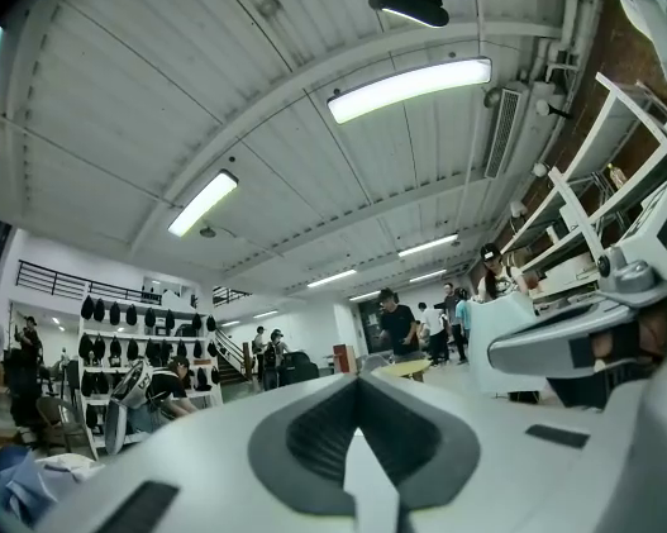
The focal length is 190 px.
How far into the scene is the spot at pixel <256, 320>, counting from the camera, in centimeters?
Roughly 503.2 centimeters from the viewpoint.

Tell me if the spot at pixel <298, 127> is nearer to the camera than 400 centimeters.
Yes.

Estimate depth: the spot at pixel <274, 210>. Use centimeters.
255.3 centimeters, roughly.

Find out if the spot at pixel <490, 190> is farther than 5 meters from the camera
No.

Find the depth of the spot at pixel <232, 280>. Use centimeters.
Depth: 401.9 centimeters.

